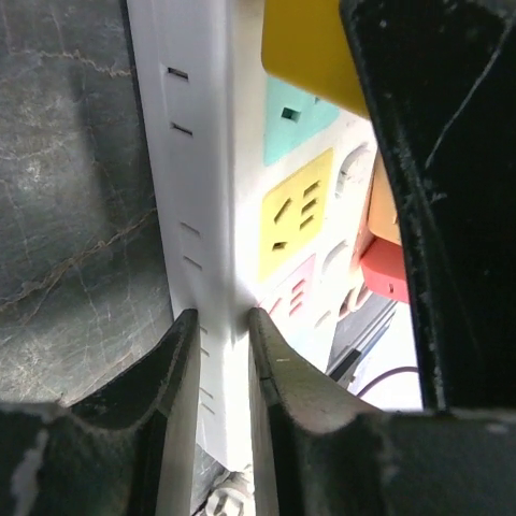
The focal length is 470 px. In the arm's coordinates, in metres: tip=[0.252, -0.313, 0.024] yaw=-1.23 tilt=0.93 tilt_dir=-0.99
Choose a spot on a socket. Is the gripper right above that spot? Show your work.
Socket: at (294, 204)
Going straight down, the gripper lands at: (170, 289)
Gap right in the picture ≈ 0.021 m
Gap up in the picture ≈ 0.036 m
Picture right, in the arm's axes = (cos(yaw), sin(yaw)) = (cos(-1.23), sin(-1.23)) = (0.334, -0.942)
Picture up, in the arm's axes = (-sin(yaw), cos(yaw)) = (0.942, 0.334)
Move = gap right * picture right + gap up * picture up = 0.021 * (0.334, -0.942) + 0.036 * (0.942, 0.334) = (0.041, -0.008) m
New position = tip + move = (0.252, -0.313) + (0.041, -0.008) = (0.293, -0.321) m
Length of the move = sqrt(0.041^2 + (-0.008)^2) = 0.042 m
Lined up (within 0.02 m)? 0.042 >= 0.02, so no
